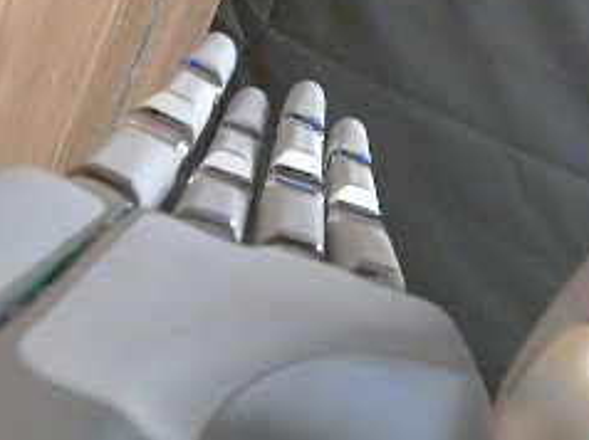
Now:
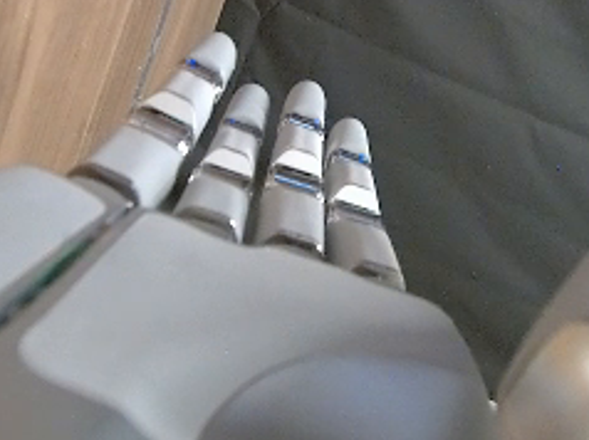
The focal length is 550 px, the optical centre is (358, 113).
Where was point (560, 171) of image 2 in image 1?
[544, 205]
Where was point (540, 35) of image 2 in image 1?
[526, 69]
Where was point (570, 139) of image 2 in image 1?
[554, 173]
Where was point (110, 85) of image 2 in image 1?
[81, 116]
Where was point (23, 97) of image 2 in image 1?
out of view
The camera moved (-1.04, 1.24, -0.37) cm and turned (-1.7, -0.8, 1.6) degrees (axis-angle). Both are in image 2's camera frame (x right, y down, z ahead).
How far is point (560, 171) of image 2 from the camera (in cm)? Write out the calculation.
Same point in image 1: (544, 205)
Lens distortion: small, but non-square pixels can throw off triangulation
Estimated depth ≈ 75.6 cm
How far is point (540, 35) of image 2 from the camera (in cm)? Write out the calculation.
Same point in image 1: (526, 69)
Lens distortion: small, but non-square pixels can throw off triangulation
Estimated depth ≈ 72.3 cm
